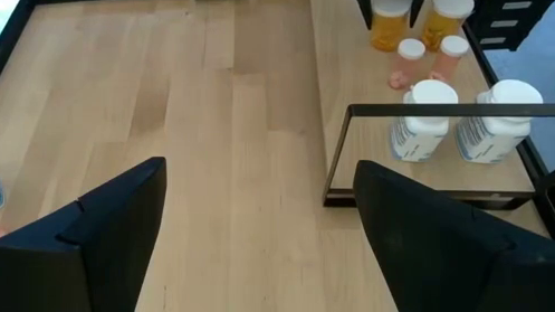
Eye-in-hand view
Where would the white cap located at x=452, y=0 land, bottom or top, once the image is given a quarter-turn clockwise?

bottom

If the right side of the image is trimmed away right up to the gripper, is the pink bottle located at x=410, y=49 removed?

yes

